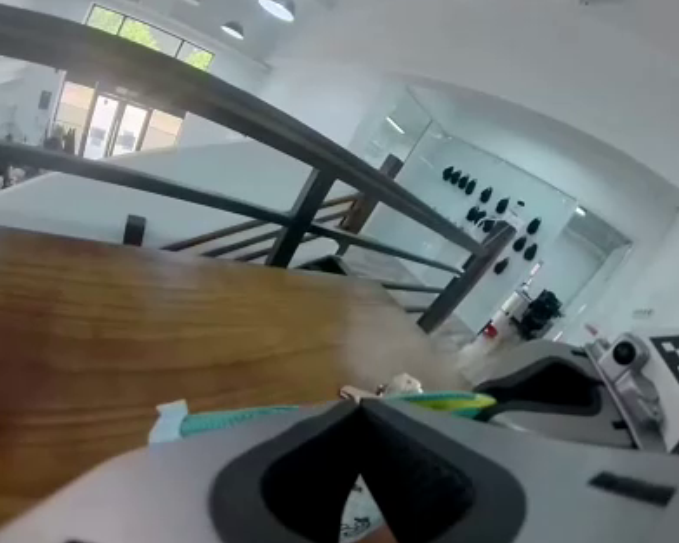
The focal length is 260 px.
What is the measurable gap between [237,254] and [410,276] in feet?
9.114

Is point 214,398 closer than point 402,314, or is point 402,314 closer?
point 214,398

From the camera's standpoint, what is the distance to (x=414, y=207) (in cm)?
91.1

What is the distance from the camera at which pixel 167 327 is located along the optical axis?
11.81 inches

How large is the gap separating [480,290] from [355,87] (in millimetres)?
3496

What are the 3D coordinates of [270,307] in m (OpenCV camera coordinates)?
(-0.121, 0.063, 0.446)

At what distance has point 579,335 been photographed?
124.94 inches

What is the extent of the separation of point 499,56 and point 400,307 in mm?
2645

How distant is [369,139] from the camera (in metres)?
3.493

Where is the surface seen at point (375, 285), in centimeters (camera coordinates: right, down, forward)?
(11.2, 4.3, 79.5)

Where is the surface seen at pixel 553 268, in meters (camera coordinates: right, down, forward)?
(3.894, -0.067, 3.939)

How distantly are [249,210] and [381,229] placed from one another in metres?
4.213

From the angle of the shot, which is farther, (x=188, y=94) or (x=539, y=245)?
(x=539, y=245)

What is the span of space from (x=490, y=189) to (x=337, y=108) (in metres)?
2.641

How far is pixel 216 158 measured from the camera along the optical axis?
1.783 meters

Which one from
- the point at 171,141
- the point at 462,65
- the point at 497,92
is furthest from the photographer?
the point at 171,141

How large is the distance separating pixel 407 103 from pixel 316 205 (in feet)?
13.014

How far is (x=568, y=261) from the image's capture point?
3.751m

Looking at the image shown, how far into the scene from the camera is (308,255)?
280.9 centimetres

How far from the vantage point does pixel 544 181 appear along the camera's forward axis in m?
3.032

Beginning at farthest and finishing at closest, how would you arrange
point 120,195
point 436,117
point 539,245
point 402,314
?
point 436,117, point 539,245, point 120,195, point 402,314

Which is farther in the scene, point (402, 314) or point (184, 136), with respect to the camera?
point (184, 136)

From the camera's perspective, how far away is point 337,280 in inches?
27.08
